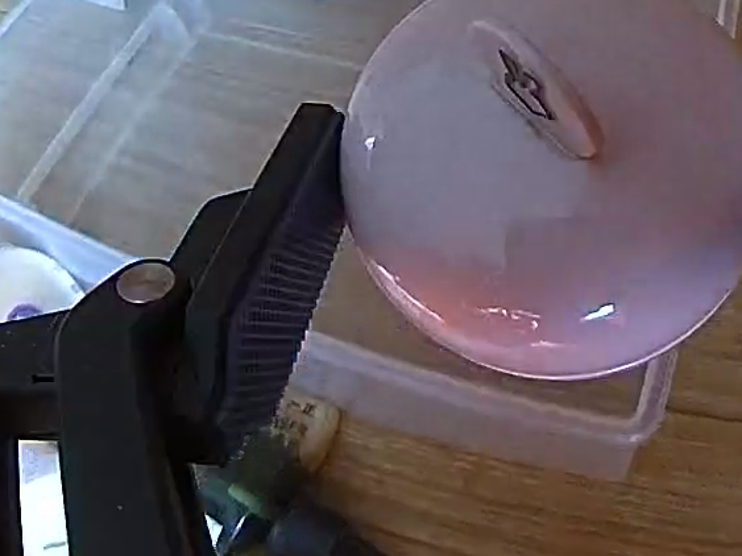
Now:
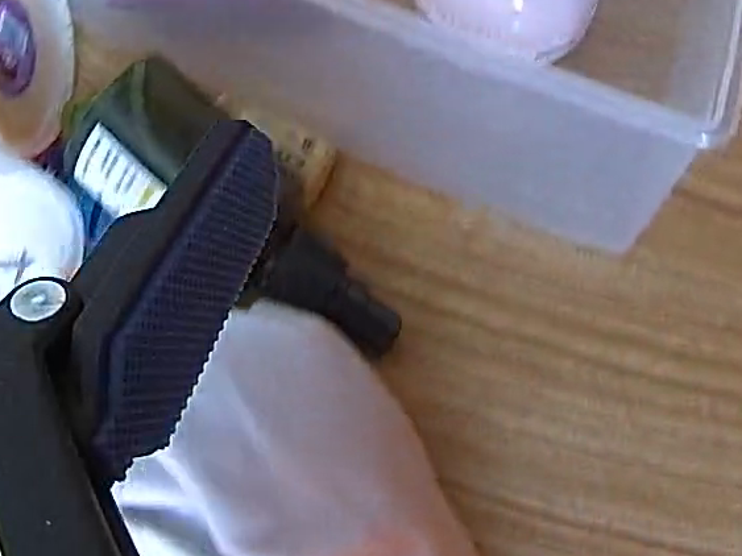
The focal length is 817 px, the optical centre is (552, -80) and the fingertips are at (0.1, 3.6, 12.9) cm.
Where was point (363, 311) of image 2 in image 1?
out of view
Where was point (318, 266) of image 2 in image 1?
[317, 531]
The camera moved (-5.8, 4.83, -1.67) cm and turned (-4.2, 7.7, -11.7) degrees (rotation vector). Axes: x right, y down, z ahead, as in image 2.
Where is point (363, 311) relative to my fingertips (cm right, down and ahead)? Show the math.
Match in image 1: out of view, so can't triangulate
Depth ≈ 17.9 cm
Right of the camera ≈ -4.6 cm
Down from the camera ≈ 9.5 cm
Offset = (right, down, depth) - fingertips = (-4.6, 9.5, 17.9) - (0.1, 3.6, 12.9) = (-4.7, 5.9, 5.0) cm
Would the fingertips close on that exact spot? no
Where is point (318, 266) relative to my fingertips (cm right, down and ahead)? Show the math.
Match in image 1: (317, 531)
Lens distortion: too large to triangulate
Depth ≈ 17.8 cm
Right of the camera ≈ -5.6 cm
Down from the camera ≈ 8.3 cm
Offset = (right, down, depth) - fingertips = (-5.6, 8.3, 17.8) - (0.1, 3.6, 12.9) = (-5.7, 4.7, 4.9) cm
Would the fingertips close on that exact spot? no
